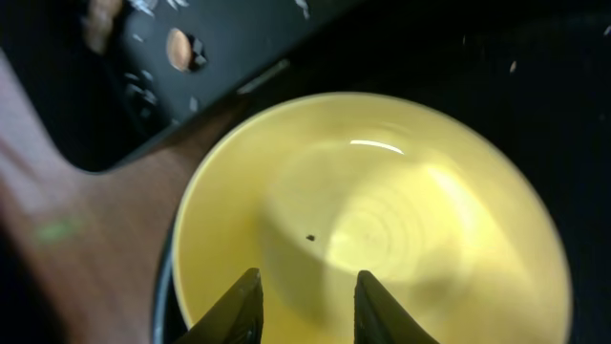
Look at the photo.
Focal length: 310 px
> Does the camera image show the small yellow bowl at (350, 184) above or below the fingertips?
above
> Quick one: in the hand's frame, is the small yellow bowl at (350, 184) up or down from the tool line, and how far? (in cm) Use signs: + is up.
1.5
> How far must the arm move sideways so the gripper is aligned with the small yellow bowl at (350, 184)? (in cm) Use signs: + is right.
1.9
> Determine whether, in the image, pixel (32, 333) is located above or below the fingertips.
below
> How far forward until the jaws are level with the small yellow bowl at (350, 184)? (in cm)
3.7
